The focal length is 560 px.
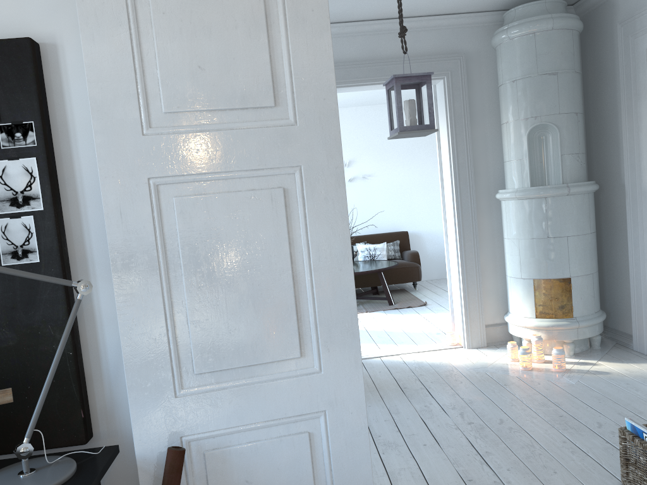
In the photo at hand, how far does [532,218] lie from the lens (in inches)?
170

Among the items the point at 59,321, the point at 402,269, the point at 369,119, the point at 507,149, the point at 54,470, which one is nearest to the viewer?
the point at 54,470

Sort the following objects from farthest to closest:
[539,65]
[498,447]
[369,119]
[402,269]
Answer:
[369,119]
[402,269]
[539,65]
[498,447]

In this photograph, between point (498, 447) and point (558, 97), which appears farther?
point (558, 97)

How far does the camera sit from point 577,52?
14.0ft

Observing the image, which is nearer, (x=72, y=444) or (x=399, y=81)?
(x=72, y=444)

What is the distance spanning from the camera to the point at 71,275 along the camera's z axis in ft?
5.42

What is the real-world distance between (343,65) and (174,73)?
10.9ft

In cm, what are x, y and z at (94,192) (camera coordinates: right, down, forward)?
(-67, -18, 164)

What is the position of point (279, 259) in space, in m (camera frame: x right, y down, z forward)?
(-0.12, 0.02, 1.59)

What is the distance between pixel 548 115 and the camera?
4241 millimetres

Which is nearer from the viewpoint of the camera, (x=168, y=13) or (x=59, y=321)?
(x=168, y=13)

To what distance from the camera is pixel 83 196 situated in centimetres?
164

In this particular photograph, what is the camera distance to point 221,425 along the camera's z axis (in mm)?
1582

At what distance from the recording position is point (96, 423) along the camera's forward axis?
1.69m

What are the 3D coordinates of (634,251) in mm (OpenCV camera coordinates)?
(2361, -9, 4251)

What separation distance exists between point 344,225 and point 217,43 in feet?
1.99

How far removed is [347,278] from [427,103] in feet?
5.73

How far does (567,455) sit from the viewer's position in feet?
9.23

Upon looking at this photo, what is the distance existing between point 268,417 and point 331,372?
0.22 m

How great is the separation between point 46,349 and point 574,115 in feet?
13.2

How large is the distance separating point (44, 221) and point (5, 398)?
49cm

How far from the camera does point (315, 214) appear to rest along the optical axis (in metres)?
1.61
